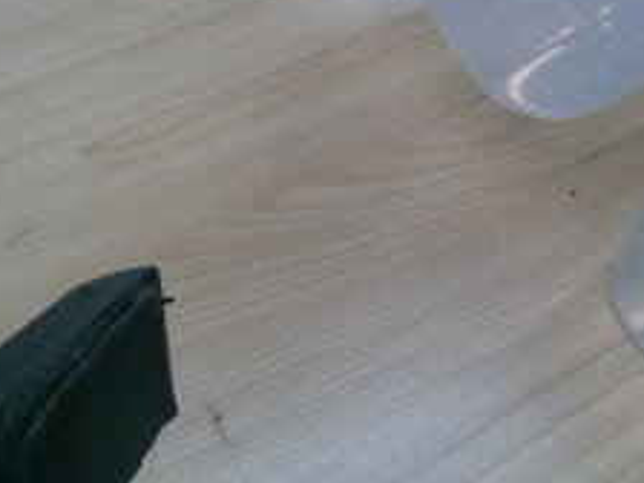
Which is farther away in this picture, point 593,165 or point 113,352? point 593,165
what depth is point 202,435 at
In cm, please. 18.6
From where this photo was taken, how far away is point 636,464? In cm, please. 16.9
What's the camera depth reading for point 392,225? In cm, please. 21.8
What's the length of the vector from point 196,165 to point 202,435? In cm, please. 10.0
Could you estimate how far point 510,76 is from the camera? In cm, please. 24.9
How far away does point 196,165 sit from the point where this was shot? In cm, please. 23.7
